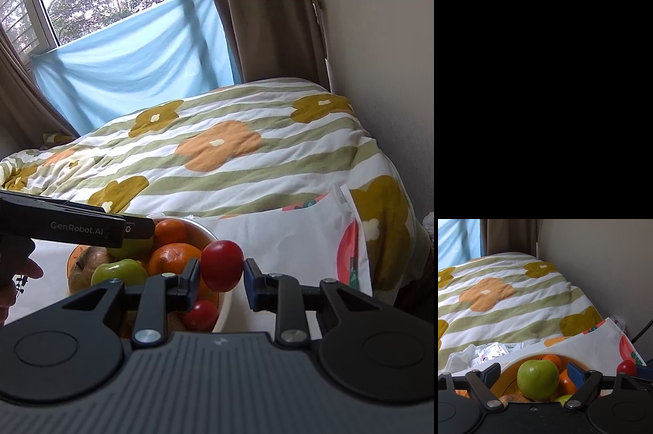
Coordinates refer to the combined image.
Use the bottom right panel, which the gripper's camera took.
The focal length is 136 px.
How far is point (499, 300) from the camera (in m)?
0.63
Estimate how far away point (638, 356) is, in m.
0.23
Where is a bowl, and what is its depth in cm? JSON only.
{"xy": [507, 369], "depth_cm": 20.1}
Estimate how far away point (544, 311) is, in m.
0.58
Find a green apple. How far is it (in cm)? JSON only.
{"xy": [537, 379], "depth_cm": 14.5}
